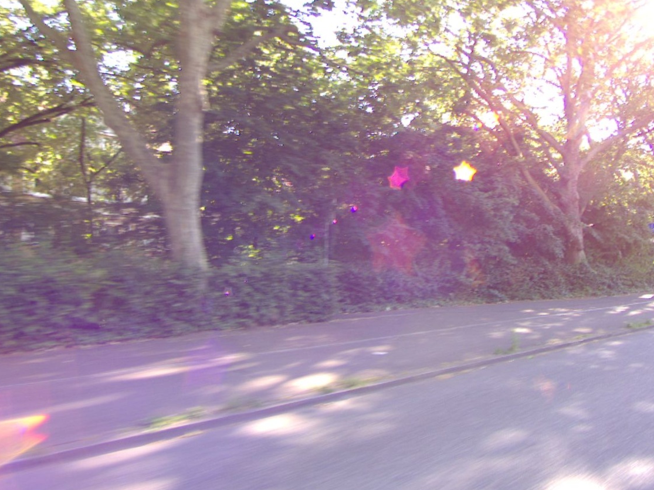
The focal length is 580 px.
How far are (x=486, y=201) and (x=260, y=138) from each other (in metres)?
7.68

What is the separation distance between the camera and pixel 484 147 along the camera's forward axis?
21.9 metres

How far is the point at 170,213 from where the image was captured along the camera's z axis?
10.5 meters

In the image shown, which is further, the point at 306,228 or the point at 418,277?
the point at 418,277

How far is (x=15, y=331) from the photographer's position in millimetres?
8082

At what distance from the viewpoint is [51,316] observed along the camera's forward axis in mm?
8364

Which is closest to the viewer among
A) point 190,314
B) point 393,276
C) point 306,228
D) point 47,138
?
point 190,314

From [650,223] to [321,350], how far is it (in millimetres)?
24141

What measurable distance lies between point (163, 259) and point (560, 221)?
17.4 meters

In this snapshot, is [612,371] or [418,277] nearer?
[612,371]

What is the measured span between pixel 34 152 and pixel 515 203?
74.7ft

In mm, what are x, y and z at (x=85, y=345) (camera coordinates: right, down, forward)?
(-3708, 1485, 8570)

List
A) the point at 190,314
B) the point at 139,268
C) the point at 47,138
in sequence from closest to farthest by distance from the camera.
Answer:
the point at 139,268, the point at 190,314, the point at 47,138

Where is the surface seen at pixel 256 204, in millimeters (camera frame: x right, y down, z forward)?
(-1798, -970, 14566)

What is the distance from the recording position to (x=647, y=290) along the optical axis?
2613cm

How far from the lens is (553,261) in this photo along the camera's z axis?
22.2 metres

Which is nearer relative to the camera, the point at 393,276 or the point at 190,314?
the point at 190,314

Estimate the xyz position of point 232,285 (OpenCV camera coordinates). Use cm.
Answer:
(-186, 75, 1123)

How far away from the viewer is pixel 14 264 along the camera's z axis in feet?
27.1

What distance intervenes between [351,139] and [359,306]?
4643 millimetres

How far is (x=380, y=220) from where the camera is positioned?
17799 millimetres

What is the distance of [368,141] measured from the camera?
20.3 m

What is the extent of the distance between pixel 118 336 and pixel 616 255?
2431cm
